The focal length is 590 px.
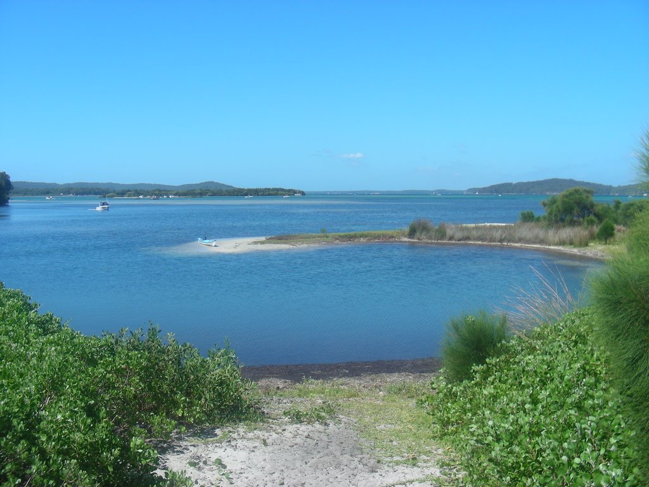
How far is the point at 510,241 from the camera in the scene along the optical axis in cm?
4175

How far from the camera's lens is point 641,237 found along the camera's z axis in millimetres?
5906

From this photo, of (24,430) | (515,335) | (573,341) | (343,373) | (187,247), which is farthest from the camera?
(187,247)

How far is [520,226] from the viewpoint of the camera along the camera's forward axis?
141ft

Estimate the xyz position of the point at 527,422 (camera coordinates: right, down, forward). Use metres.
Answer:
(1.65, 1.46, 4.80)

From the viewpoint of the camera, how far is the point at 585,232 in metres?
37.7

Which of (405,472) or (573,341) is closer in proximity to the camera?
(405,472)

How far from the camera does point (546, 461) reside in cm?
429

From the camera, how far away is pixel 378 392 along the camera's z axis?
9867mm

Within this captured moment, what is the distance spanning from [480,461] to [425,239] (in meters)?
39.1

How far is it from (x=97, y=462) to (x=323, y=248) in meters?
34.6

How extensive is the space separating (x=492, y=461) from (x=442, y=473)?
0.75 meters

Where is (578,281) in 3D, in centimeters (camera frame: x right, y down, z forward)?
(940, 142, 2180)

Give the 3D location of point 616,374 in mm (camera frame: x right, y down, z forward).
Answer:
(2163, 968, 4363)

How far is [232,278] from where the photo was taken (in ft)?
86.1

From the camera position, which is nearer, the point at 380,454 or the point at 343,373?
the point at 380,454

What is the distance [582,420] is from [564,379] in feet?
2.69

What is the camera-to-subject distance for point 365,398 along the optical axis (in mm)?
9383

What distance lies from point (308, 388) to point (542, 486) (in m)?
6.07

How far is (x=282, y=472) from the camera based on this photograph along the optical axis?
544cm

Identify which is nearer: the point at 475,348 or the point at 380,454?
the point at 380,454

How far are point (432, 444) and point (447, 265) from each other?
2524 centimetres

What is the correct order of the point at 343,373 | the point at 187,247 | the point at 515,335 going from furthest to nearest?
the point at 187,247 → the point at 343,373 → the point at 515,335
